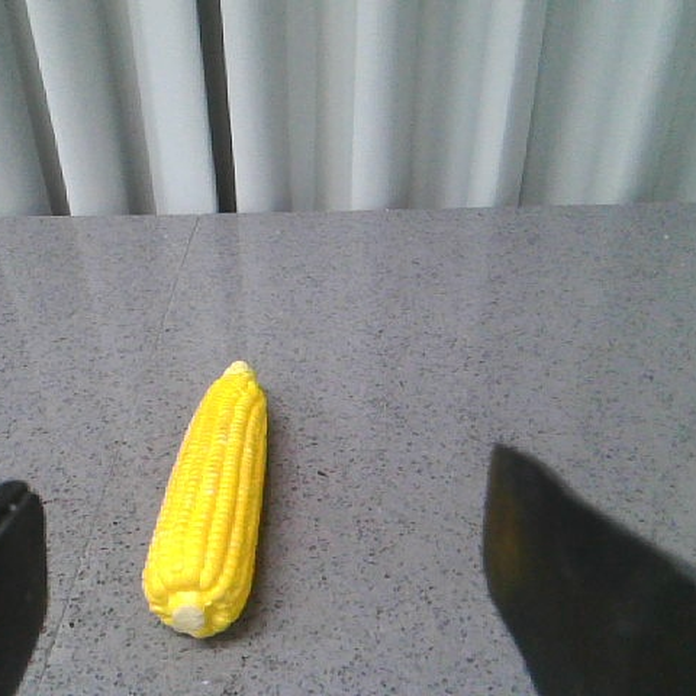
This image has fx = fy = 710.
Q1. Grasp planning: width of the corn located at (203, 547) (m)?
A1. 0.047 metres

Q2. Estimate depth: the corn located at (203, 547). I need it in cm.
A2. 31.2 centimetres

